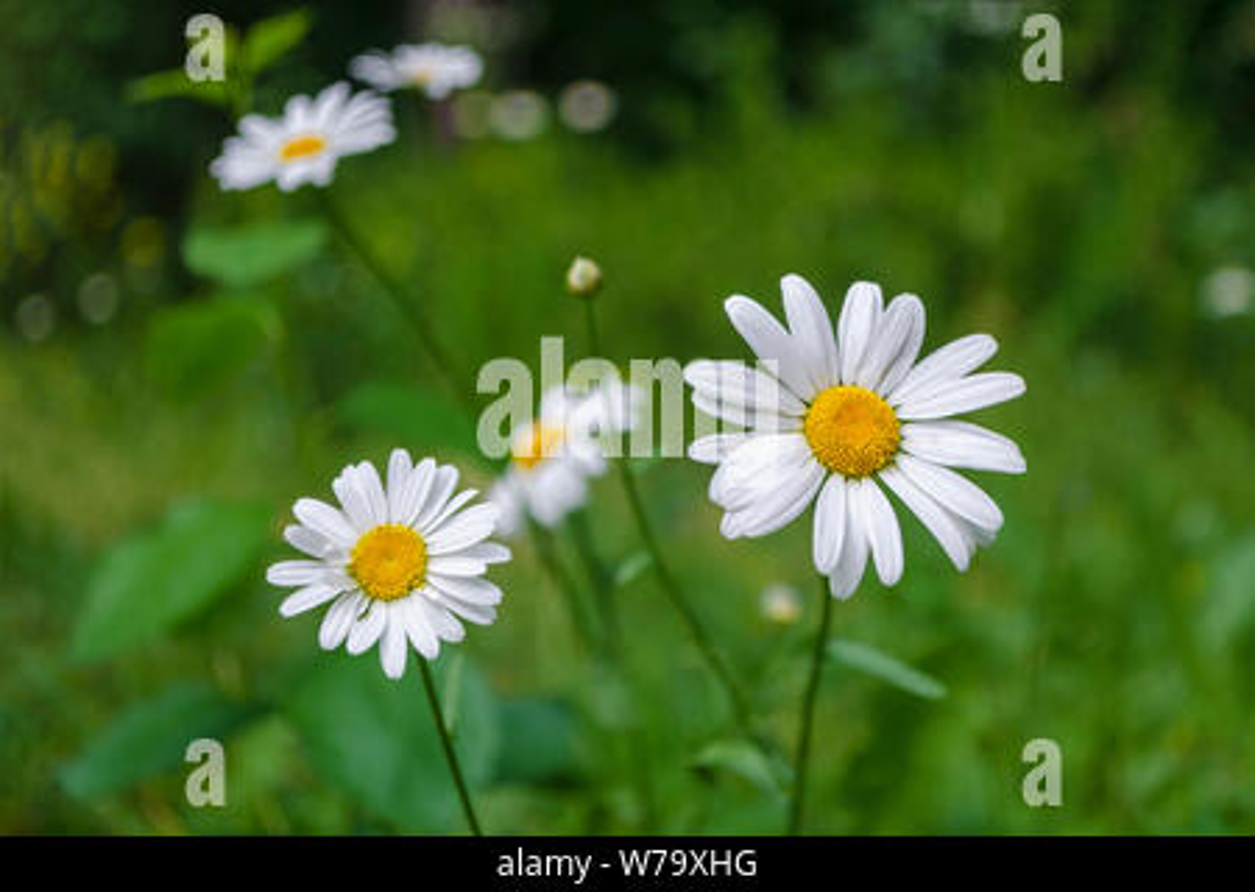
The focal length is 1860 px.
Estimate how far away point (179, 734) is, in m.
0.373
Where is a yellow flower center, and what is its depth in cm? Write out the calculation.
Location: (852, 430)
Edges: (810, 408), (893, 452)
Span in the image = sqrt((893 - 810)**2 + (452 - 408)**2) = 94 px
Real span ~ 1.4 cm
Depth = focal length * real span / span in the image = 1860 * 1.4 / 94 = 27.7 cm
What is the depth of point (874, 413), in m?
0.276
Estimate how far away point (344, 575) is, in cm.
27.6
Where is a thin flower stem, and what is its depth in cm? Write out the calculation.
Location: (667, 572)
Edges: (584, 299), (751, 740)
Span in the image = sqrt((751 - 584)**2 + (740 - 299)**2) = 472 px
Real span ~ 8.0 cm
Depth = focal length * real span / span in the image = 1860 * 8.0 / 472 = 31.5 cm
